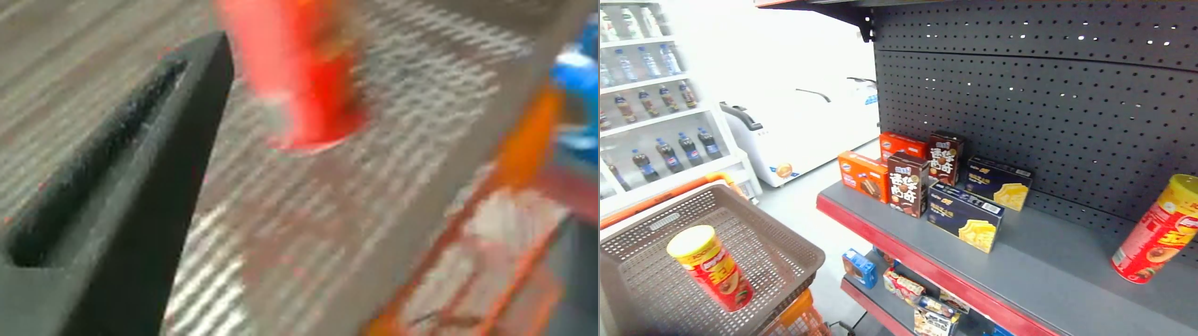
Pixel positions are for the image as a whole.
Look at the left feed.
the spot at pixel [135, 54] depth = 51.5 cm
sensor-to-spot at pixel [35, 41] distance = 54.3 cm
the spot at pixel [111, 19] distance from lens = 54.0 cm
measured depth of the spot at pixel [412, 13] = 48.7 cm
distance the spot at pixel [135, 54] to the spot at pixel [35, 41] = 8.0 cm
the spot at pixel [407, 171] camera distance = 40.6 cm
depth to the spot at pixel [496, 24] = 45.7 cm
depth reading for the spot at pixel [333, 185] = 41.1 cm
